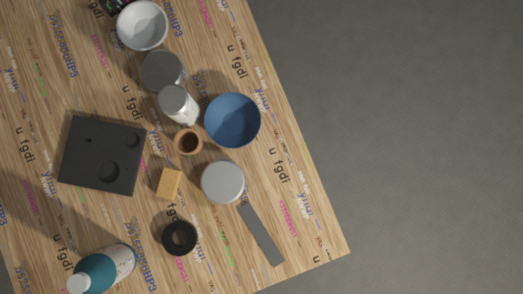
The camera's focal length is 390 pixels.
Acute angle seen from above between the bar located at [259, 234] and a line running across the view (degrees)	58
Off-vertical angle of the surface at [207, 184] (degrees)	90
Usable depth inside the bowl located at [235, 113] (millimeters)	38
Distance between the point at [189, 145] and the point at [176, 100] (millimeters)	146
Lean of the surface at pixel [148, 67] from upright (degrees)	90
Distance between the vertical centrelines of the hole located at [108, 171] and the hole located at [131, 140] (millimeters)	76
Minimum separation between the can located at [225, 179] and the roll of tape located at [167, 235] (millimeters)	60
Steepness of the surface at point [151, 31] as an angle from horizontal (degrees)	0
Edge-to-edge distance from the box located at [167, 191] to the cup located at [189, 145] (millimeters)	35
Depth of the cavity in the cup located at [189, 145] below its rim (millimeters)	55
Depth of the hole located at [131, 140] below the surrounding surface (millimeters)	6
